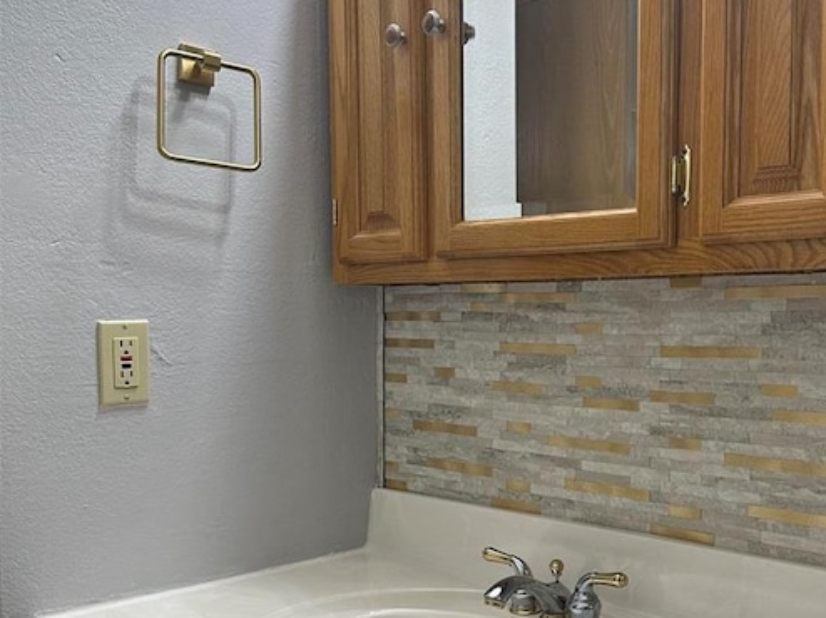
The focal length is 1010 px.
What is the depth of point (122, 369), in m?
1.41
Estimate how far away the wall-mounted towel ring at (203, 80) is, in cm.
145.3
